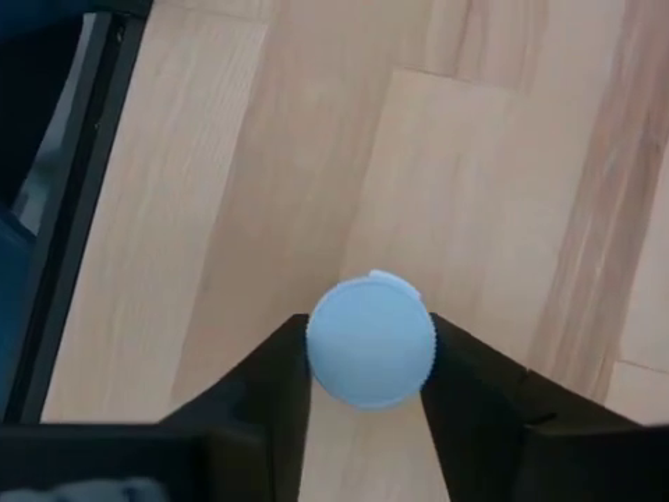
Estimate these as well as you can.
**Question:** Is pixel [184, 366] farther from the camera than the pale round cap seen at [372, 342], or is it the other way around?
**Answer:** Pixel [184, 366], by depth.

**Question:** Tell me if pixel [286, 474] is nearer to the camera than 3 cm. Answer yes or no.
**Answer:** No.

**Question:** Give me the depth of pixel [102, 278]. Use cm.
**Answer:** Looks like 15.9 cm.

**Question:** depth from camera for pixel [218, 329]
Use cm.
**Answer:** Roughly 15.6 cm from the viewpoint.

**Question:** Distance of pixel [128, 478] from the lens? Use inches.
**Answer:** 1.4 in or so.

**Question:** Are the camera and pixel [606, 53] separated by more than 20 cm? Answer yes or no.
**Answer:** No.

